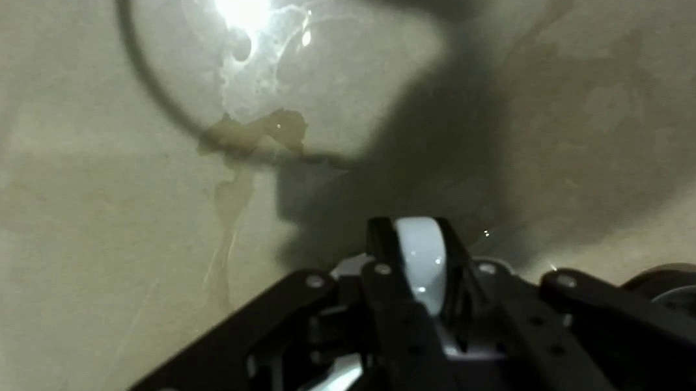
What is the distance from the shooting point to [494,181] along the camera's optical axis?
199mm

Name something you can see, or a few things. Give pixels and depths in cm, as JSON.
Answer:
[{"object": "white mug handle", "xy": [425, 260], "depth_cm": 14.2}]

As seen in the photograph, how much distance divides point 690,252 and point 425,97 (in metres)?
0.142

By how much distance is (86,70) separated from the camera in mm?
171

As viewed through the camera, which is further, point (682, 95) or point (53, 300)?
point (53, 300)

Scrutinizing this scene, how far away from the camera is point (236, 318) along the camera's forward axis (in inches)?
4.09

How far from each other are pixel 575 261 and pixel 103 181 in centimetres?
20.6

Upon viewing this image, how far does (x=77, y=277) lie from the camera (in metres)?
0.208

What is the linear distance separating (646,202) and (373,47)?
0.133m

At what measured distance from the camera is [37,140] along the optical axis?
181 mm

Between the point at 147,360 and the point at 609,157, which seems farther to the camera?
the point at 147,360

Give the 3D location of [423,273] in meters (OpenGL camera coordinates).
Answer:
(0.022, -0.023, -0.141)

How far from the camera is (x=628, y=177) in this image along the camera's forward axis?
201 millimetres

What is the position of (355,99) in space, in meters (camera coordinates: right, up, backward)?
(0.003, 0.036, -0.182)

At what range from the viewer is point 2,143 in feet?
0.592

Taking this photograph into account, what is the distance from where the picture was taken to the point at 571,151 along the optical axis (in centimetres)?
19.5

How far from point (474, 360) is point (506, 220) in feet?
0.395

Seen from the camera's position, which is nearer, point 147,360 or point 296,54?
point 296,54
